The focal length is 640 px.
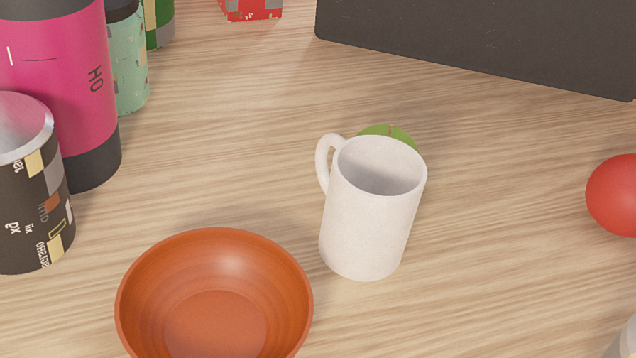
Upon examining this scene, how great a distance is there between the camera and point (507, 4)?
24.73 inches

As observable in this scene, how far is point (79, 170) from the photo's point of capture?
0.497m

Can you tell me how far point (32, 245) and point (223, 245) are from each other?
128 millimetres

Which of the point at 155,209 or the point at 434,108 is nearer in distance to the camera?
the point at 155,209

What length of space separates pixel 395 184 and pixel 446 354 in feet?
0.422

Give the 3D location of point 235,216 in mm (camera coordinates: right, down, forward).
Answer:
(-66, 30, 513)

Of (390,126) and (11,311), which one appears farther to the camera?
(390,126)

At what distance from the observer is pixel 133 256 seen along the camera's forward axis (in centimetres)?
47.2

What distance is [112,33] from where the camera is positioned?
521 mm

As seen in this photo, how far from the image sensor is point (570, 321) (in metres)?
0.476

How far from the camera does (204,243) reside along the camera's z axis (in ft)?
1.484

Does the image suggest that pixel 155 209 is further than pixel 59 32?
Yes

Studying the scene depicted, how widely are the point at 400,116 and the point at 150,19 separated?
26.7 cm

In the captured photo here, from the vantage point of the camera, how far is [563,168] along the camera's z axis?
1.987ft

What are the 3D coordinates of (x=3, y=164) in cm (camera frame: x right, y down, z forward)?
(-18.6, -0.9, 37.9)

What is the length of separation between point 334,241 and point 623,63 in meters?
0.393

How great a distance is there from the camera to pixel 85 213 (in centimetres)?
49.7

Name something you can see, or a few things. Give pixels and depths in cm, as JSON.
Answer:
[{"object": "bowl", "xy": [214, 298], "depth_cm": 44.9}, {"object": "laptop", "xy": [500, 38], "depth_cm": 66.5}, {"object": "mug", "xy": [361, 217], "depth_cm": 43.5}]
